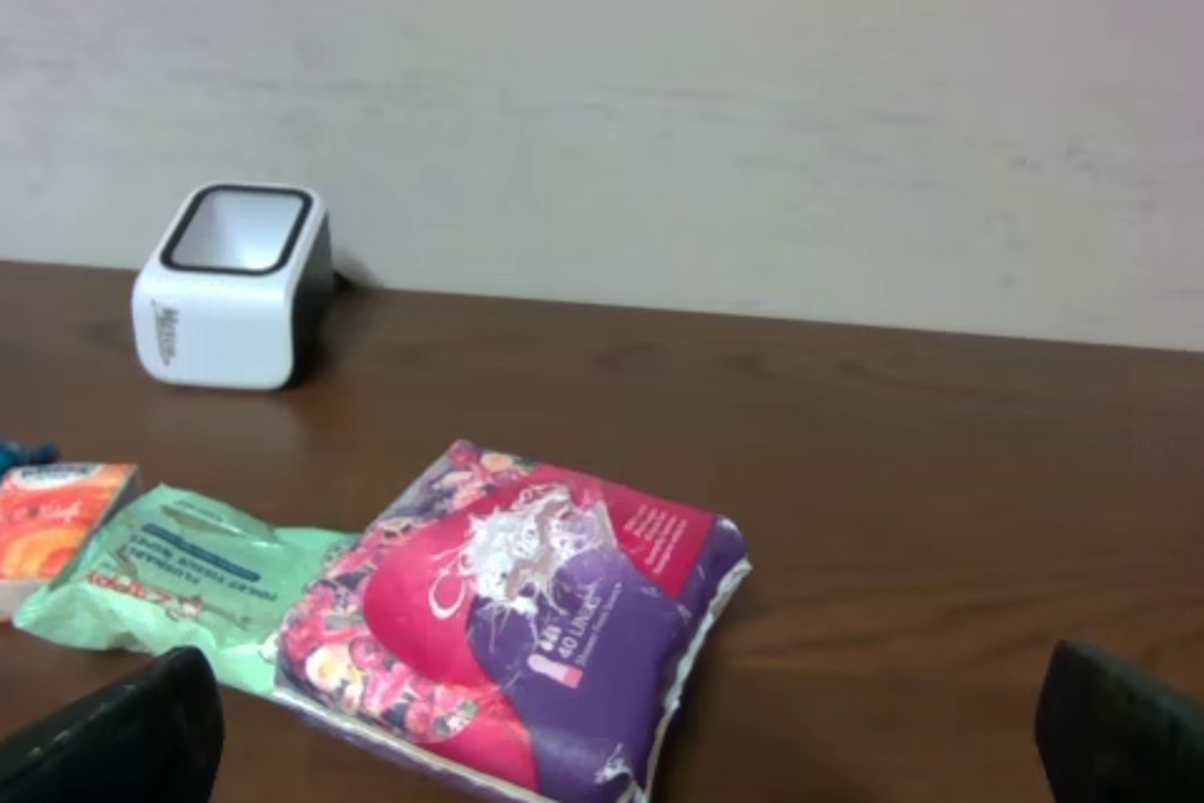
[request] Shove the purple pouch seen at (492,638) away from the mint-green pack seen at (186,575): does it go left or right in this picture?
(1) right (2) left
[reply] (1) right
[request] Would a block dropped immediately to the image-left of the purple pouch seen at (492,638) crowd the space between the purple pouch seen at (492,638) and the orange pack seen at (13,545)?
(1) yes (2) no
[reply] (1) yes
